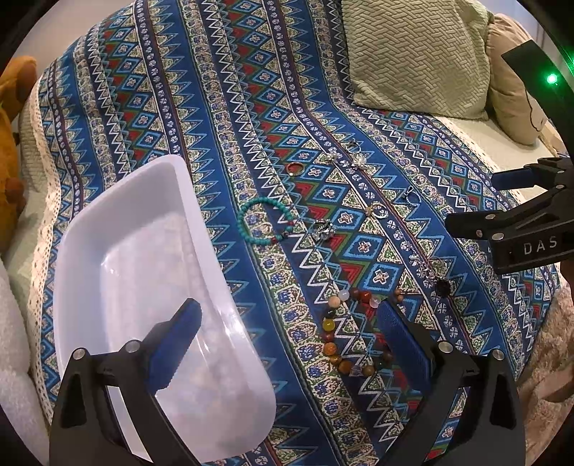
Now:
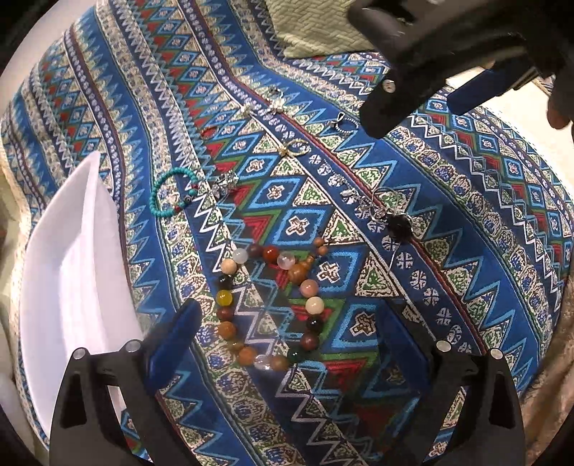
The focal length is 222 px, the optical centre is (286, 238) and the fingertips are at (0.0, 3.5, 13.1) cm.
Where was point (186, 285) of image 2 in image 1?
[289, 312]
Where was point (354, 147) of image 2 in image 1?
[418, 219]
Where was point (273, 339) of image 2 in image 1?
[363, 355]
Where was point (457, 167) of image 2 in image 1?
[480, 245]
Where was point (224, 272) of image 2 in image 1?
[331, 306]
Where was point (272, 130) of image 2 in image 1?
[356, 186]
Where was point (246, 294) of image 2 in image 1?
[346, 323]
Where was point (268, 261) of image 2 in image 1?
[362, 300]
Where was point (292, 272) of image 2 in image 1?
[377, 310]
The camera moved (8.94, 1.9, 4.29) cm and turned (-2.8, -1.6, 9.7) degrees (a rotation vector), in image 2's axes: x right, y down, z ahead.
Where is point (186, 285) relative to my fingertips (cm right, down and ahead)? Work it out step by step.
In image 1: (289, 312)
Lens distortion: too large to triangulate
Estimated depth ≈ 14.5 cm
Right of the camera ≈ -7.1 cm
Down from the camera ≈ 3.4 cm
Offset = (right, down, depth) − fingertips = (-7.1, 3.4, 14.5) − (0.0, 3.5, 13.1) = (-7.1, -0.1, 1.4) cm
If I closed now, would that point be between the fingertips? no
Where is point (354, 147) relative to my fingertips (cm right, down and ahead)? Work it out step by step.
In image 1: (418, 219)
Lens distortion: too large to triangulate
Estimated depth ≈ 16.5 cm
Right of the camera ≈ 5.7 cm
Down from the camera ≈ -7.5 cm
Offset = (right, down, depth) − fingertips = (5.7, -7.5, 16.5) − (0.0, 3.5, 13.1) = (5.7, -11.0, 3.4) cm
If I closed now, would that point be between the fingertips? no
